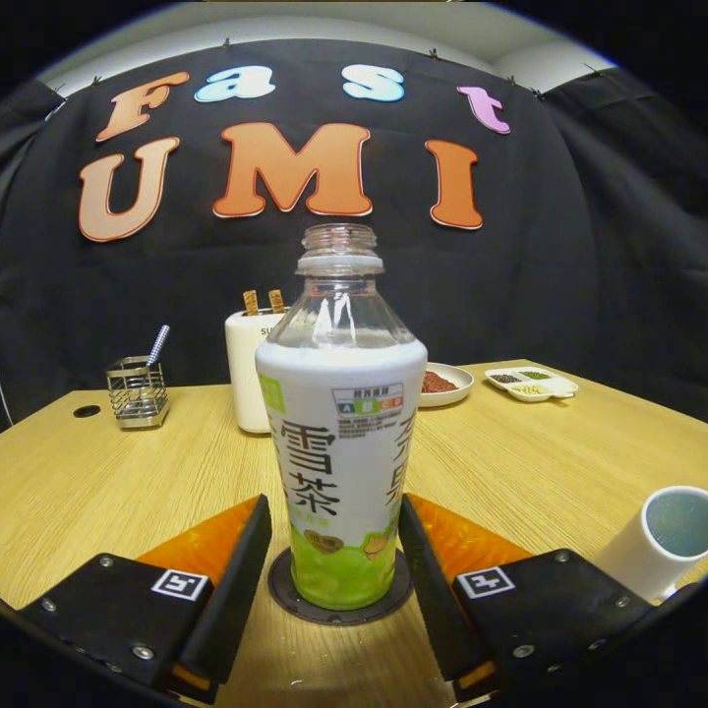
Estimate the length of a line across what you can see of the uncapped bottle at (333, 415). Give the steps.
Actual size ≈ 4.8 cm
Opposite edges: (266, 406), (412, 427)
Apparent size = √((412 - 266)² + (427 - 406)²) = 148 px
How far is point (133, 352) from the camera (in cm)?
61.7
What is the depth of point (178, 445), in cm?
34.9
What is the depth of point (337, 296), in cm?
10.1
